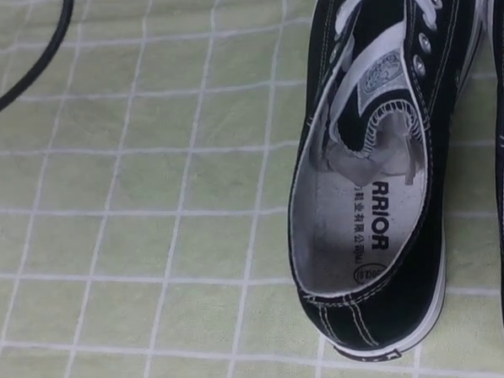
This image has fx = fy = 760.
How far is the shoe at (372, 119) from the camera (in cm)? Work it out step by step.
Actual span ≈ 6.4 cm
Opposite edges: (306, 110), (448, 130)
Span in pixels = √((448 - 306)² + (130 - 110)²) = 143 px
Depth = focal length · actual span / span in pixels = 760 · 6.4 / 143 = 34.0 cm
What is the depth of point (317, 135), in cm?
36.5
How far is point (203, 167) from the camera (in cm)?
44.5
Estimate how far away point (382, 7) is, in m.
0.36
